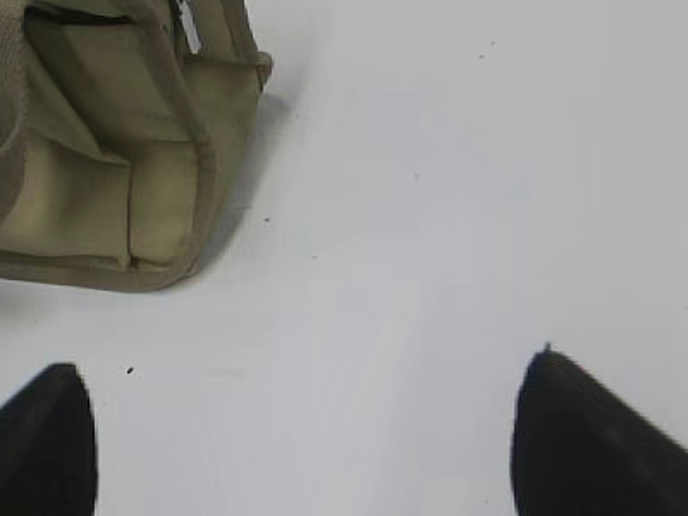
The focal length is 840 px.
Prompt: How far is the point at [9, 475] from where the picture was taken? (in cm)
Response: 8.9 centimetres

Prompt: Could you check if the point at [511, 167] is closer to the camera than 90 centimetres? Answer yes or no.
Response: yes

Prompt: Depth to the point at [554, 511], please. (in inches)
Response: 4.2 inches

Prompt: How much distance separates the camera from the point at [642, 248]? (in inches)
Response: 16.0 inches

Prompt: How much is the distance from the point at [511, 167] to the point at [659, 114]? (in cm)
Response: 8.5 centimetres

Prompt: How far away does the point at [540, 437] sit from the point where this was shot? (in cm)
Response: 10.9 centimetres

